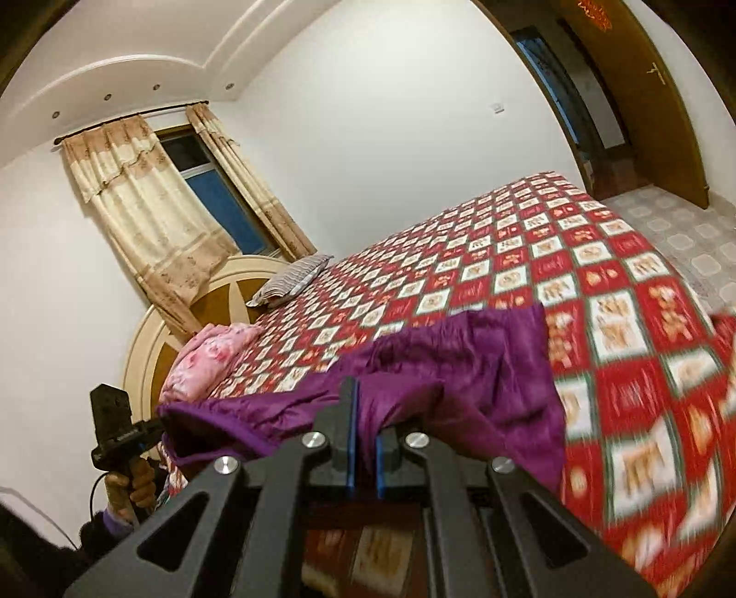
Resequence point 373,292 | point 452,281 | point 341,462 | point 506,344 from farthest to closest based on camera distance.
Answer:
point 373,292 → point 452,281 → point 506,344 → point 341,462

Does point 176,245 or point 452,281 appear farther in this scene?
point 176,245

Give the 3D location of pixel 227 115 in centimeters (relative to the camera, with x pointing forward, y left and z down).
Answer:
(202.6, 132.2, -196.4)

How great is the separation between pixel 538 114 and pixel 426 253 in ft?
5.913

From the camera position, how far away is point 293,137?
2.191 meters

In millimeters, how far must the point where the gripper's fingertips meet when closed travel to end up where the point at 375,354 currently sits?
390

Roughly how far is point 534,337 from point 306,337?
78.0cm

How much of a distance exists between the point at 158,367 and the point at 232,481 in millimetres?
1657

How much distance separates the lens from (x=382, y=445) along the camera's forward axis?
0.260 feet

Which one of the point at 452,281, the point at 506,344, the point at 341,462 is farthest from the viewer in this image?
the point at 452,281

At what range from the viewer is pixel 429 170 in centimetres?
205.0

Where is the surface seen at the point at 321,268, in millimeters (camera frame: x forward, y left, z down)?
(1978, 288, -335)

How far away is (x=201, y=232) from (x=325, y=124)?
140.7 centimetres

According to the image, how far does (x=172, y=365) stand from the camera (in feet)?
4.222

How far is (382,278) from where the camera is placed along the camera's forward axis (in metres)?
1.056

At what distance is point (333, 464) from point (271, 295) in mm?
1744

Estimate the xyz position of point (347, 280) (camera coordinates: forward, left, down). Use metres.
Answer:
(1.305, 0.071, -0.166)

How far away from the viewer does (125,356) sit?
3.774 feet

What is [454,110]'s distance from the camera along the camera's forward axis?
1691 millimetres

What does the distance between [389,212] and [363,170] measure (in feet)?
1.448

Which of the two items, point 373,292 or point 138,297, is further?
point 138,297

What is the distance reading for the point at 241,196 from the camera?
2.061m

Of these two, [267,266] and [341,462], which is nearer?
[341,462]

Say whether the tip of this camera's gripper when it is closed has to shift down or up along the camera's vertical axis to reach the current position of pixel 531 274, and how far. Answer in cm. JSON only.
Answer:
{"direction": "up", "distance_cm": 12.2}

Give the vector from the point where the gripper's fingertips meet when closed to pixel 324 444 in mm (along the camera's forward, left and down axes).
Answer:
(-54, 12, 0)

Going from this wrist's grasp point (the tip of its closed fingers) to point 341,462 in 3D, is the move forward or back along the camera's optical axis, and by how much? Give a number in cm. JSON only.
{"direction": "back", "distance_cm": 5.6}

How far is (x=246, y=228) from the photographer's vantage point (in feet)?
6.962
